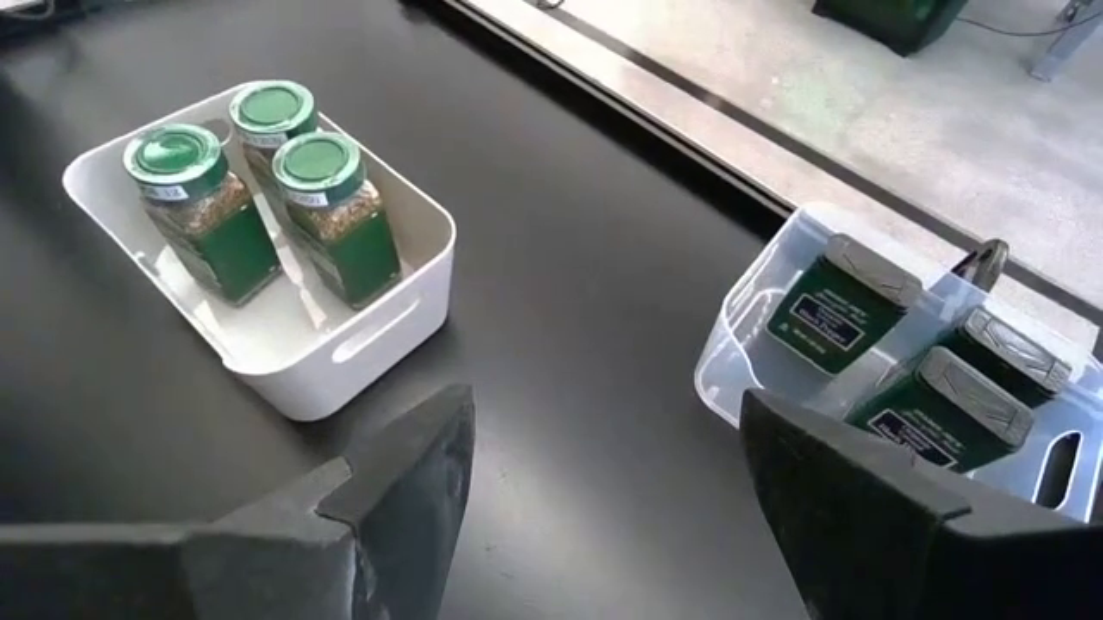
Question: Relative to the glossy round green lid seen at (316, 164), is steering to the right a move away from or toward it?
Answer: away from

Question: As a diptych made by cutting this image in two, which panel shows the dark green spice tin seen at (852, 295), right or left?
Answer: right

